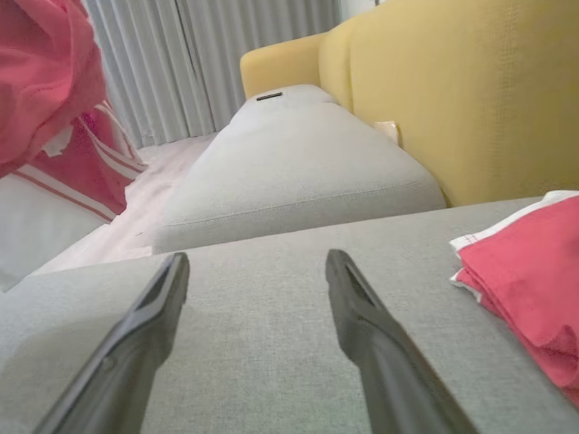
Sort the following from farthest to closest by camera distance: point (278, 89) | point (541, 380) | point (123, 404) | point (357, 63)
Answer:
point (278, 89) → point (357, 63) → point (541, 380) → point (123, 404)

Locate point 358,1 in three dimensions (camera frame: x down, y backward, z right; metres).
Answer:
(-1.546, -2.562, 0.489)

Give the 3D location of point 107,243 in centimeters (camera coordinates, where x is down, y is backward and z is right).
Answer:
(11.8, -143.6, -81.1)

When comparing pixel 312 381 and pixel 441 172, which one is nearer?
pixel 312 381

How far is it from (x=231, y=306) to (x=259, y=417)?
109 mm

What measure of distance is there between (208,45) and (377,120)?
291.1 cm

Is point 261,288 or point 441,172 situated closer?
point 261,288

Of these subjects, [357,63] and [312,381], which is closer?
[312,381]

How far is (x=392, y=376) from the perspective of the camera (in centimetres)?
6.9

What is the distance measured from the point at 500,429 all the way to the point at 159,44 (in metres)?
3.99

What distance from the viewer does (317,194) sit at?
62.4 cm

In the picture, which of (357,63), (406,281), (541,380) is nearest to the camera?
(541,380)

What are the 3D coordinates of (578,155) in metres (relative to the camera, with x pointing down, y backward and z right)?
(-0.088, -0.529, 0.417)

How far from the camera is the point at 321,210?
24.20 inches

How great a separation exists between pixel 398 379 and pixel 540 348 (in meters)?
0.17

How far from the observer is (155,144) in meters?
3.79

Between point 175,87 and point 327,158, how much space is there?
132.98 inches

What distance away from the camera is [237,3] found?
3297mm

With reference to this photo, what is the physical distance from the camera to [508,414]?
0.593 feet

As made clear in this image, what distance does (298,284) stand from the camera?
30.6cm

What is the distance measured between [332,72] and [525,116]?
1505 millimetres

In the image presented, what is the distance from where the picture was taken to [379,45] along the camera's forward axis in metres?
1.01

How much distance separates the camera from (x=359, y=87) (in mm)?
1377
